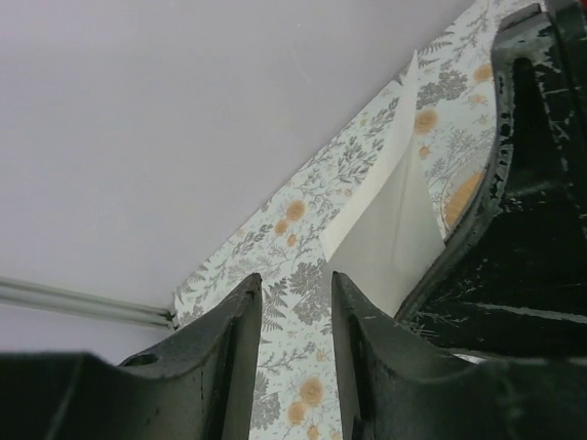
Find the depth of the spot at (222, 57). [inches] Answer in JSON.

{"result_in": 21.9}

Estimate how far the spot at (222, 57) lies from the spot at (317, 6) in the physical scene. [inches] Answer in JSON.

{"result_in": 5.9}

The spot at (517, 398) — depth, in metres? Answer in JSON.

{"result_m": 0.031}

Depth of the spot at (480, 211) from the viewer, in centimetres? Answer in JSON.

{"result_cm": 11.0}

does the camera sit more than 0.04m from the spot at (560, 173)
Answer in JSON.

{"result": true}

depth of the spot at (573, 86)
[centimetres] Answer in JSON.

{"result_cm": 7.8}

